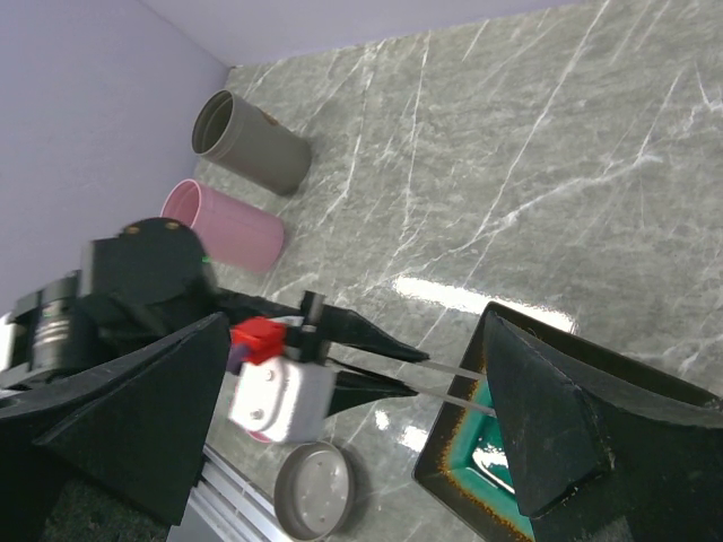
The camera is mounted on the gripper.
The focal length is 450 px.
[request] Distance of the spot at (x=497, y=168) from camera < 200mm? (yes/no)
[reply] No
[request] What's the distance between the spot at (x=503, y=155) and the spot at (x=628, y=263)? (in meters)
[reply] Roughly 0.190m.
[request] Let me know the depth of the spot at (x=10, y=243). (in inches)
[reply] 30.4in from the camera.
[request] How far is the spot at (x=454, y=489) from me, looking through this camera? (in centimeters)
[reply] Its depth is about 44.1cm.
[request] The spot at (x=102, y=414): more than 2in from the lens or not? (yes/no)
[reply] Yes
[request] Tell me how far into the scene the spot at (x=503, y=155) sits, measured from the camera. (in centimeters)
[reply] The spot at (x=503, y=155) sits about 52.4cm away.
